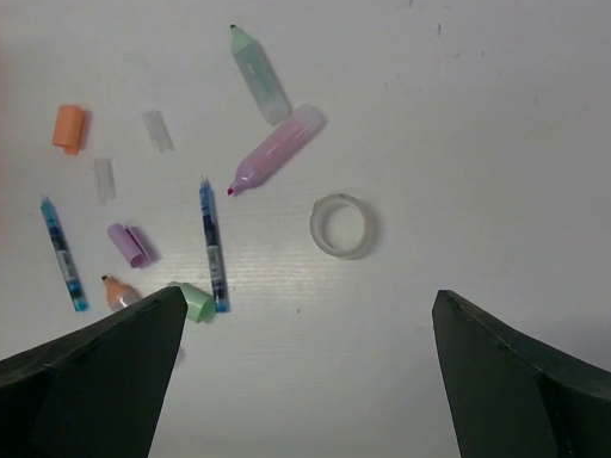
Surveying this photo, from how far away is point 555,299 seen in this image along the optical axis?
0.345 metres

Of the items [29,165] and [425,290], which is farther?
[29,165]

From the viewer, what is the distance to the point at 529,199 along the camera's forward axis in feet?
1.181

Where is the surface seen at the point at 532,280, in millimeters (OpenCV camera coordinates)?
(175, 40, 351)

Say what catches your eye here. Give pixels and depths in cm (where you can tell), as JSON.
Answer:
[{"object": "purple eraser", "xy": [131, 245], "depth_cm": 41.6}, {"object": "small clear tape ring", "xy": [318, 227]}, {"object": "green marker", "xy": [255, 73], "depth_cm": 41.9}, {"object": "green eraser", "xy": [197, 302], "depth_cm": 39.5}, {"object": "pink marker", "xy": [278, 149], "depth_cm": 40.3}]

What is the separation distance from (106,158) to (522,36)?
1.267 feet

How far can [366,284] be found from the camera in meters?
0.380

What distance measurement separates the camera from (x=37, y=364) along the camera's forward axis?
0.087 meters

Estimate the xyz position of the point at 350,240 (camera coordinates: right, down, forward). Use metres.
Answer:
(0.037, 0.010, 0.388)

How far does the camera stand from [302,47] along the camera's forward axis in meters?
0.425

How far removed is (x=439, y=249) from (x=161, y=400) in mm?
282

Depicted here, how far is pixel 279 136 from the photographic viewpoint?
404 millimetres

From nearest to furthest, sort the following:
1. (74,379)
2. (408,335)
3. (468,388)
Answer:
(74,379), (468,388), (408,335)

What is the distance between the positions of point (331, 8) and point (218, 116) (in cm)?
14.0

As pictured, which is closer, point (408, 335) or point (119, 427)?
point (119, 427)

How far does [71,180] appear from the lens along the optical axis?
460 millimetres

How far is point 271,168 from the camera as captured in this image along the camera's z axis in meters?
0.406

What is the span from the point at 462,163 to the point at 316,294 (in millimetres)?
159
